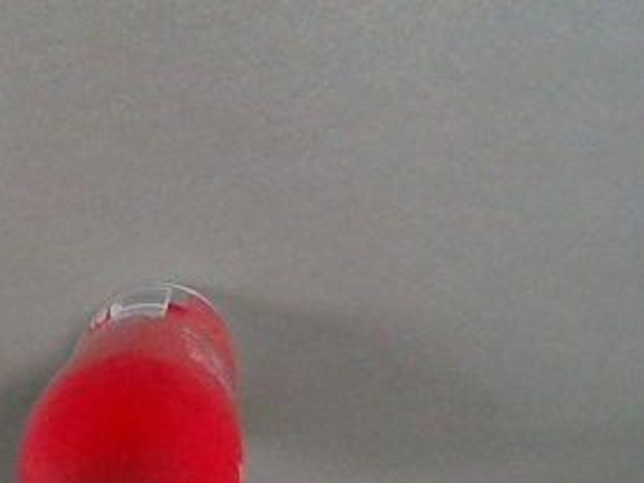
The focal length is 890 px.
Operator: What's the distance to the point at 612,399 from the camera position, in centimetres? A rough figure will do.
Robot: 32 centimetres
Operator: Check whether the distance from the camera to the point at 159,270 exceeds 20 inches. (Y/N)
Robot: N
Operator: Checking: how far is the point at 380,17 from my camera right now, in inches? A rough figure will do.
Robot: 12 inches
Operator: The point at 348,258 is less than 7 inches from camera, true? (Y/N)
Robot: N
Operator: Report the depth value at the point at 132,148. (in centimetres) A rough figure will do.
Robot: 29 centimetres
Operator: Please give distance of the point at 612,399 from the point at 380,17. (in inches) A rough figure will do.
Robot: 6 inches
